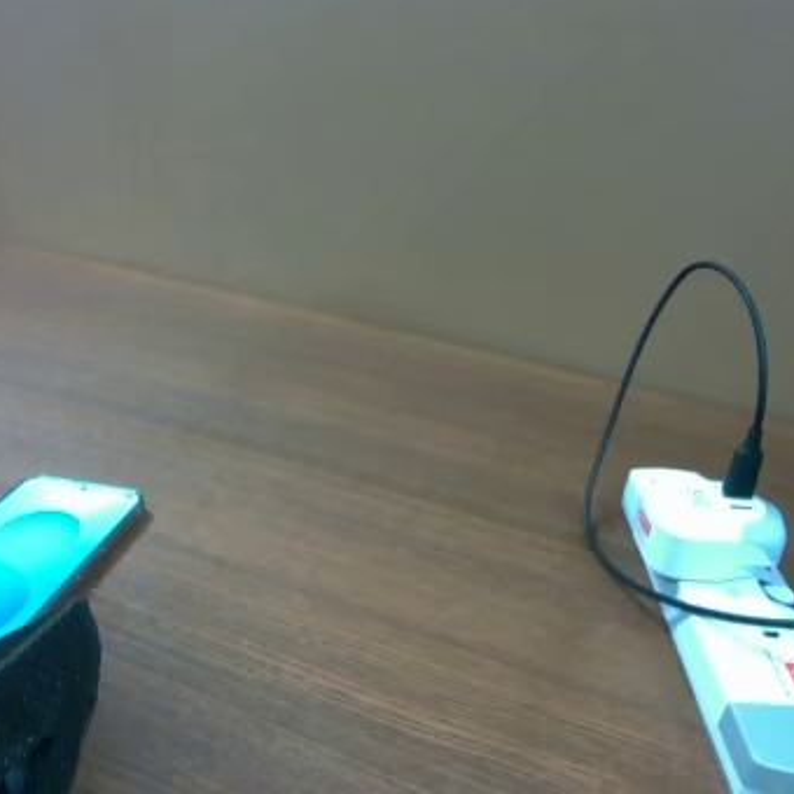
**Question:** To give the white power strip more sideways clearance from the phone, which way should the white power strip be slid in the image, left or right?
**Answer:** right

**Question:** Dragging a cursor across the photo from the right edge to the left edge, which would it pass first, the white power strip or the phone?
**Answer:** the white power strip

